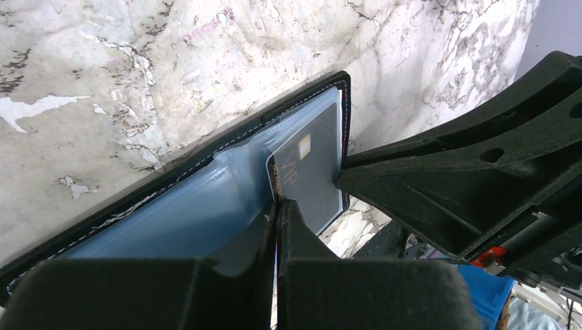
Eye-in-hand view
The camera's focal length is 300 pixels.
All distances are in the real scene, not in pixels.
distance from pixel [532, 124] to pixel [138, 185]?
Straight line: 16.0 centimeters.
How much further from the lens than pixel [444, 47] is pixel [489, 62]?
10.8 centimeters more distance.
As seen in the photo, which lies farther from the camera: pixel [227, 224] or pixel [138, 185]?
Pixel [227, 224] is further away.
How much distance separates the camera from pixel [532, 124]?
I'd say 12.6 centimeters.
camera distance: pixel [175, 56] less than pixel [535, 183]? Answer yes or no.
Yes.
